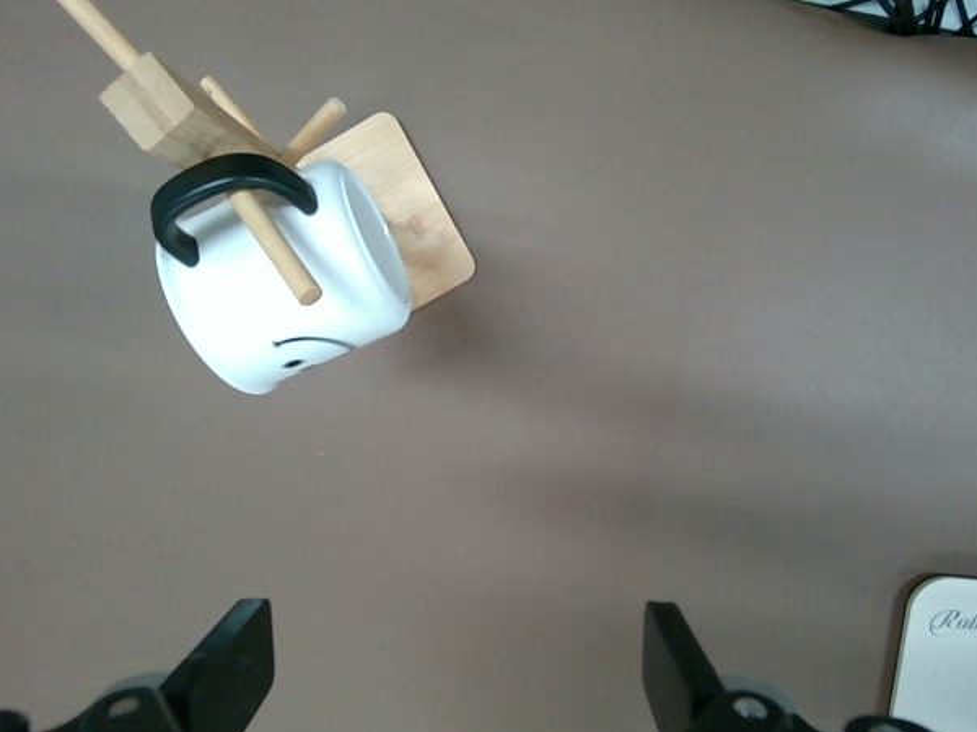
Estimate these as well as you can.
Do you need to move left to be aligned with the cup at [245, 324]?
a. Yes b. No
a
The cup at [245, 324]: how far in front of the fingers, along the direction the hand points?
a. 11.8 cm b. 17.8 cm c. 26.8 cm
a
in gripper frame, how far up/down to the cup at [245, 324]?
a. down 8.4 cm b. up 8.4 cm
b
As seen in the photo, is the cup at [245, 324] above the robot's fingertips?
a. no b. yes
b
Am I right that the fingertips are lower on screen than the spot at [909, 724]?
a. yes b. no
b
